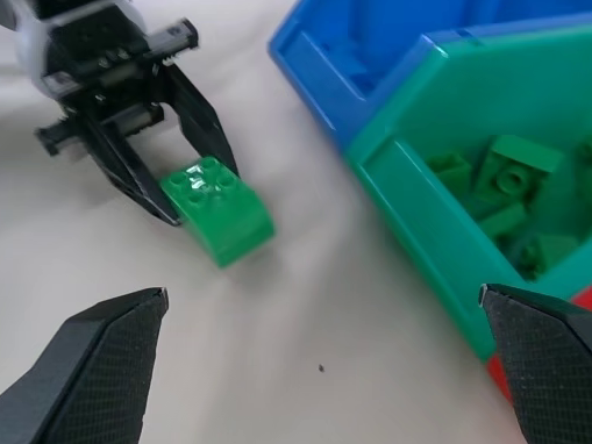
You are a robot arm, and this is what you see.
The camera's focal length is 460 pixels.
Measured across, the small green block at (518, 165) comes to 1.2 inches.
